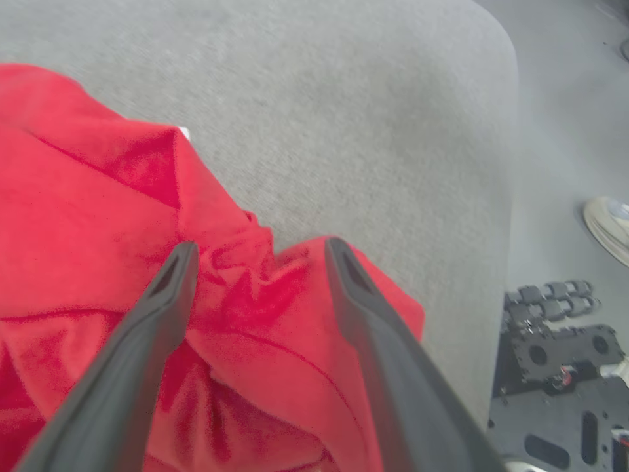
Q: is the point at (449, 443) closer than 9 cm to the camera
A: yes
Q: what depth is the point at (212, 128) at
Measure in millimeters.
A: 189 mm
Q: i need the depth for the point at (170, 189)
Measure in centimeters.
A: 12.5 cm
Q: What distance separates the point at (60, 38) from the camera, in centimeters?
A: 19.2 cm
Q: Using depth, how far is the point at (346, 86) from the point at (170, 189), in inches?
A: 6.7 in
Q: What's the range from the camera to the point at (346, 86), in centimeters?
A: 24.2 cm
